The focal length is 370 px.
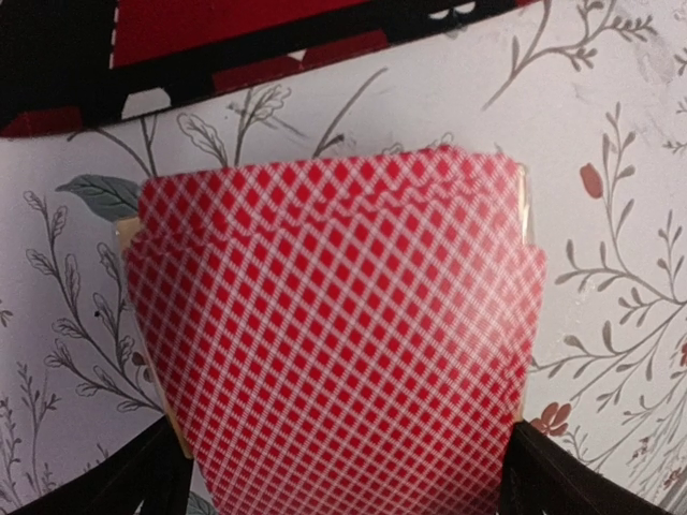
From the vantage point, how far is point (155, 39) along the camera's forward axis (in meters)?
0.079

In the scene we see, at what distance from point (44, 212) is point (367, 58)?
10.6 cm

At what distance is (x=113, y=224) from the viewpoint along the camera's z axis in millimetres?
90

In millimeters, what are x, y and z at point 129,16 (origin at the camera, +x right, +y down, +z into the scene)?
(-60, -67, 77)

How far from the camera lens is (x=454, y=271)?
0.056 meters

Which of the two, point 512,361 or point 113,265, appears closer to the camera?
point 512,361

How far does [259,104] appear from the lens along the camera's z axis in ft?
0.278

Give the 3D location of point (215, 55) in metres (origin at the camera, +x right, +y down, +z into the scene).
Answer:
(-0.032, -0.050, 0.080)

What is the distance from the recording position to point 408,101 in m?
0.085

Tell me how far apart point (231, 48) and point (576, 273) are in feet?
0.377

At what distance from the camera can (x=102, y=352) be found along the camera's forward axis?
97 mm

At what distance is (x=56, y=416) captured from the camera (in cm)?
10.2

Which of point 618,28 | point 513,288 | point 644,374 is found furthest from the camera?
point 644,374

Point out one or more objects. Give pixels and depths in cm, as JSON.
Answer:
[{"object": "red-backed deck", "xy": [338, 323], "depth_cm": 5.7}]

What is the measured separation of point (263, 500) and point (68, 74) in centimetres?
12.2

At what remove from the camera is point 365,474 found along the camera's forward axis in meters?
0.065

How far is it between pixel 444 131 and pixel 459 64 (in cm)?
1.9

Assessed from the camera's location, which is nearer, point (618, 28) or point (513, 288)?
point (513, 288)
